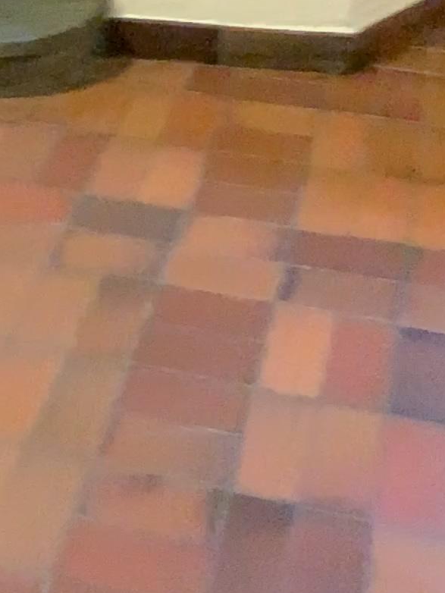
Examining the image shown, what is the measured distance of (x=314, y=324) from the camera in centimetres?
204

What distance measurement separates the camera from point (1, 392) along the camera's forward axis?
1897mm

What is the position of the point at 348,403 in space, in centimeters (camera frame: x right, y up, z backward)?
(19, -16, -191)

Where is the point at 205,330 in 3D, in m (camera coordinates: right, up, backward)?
(-0.03, -0.05, -2.02)

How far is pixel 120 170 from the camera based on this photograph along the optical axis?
2.34 meters

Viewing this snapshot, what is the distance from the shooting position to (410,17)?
283 centimetres

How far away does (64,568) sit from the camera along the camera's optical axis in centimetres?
166

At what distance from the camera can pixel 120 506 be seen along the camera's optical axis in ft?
5.73

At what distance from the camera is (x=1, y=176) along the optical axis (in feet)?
7.59

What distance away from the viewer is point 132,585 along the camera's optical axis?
64.9 inches

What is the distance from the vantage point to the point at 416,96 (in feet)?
8.42
